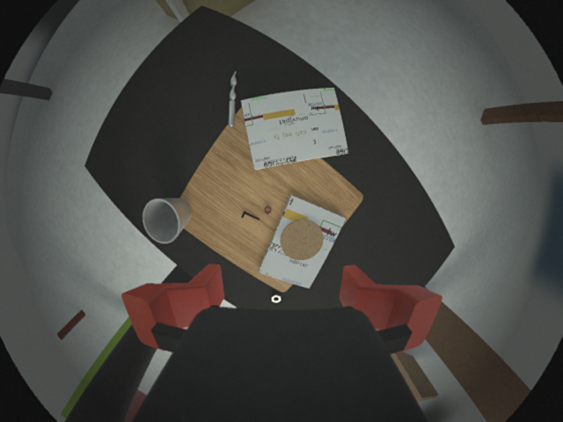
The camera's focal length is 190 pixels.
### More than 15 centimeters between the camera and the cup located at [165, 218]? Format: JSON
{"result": true}

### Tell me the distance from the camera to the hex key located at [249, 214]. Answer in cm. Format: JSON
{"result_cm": 36.0}

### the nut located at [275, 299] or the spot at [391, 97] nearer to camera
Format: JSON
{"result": "nut located at [275, 299]"}

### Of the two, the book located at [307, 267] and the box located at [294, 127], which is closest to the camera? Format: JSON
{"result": "box"}

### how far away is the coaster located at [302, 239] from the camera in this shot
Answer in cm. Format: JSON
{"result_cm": 36.5}

